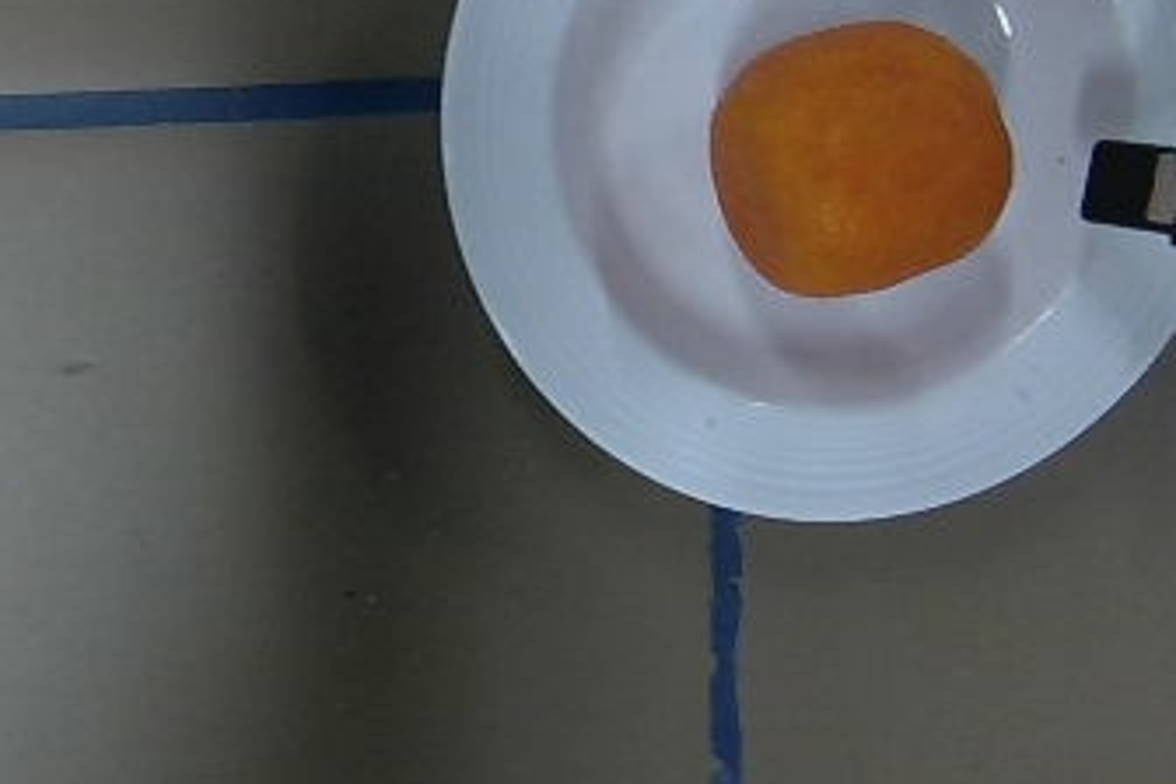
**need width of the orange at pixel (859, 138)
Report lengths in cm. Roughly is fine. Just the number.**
7

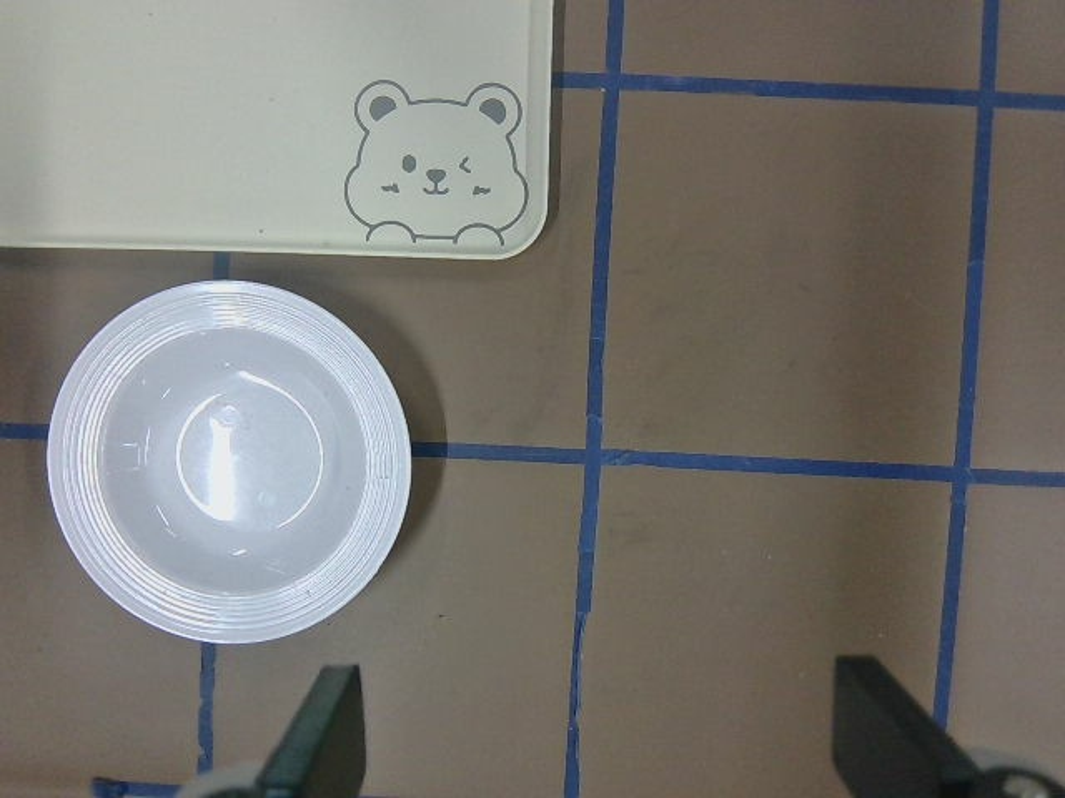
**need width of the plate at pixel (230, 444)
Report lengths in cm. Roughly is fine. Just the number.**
22

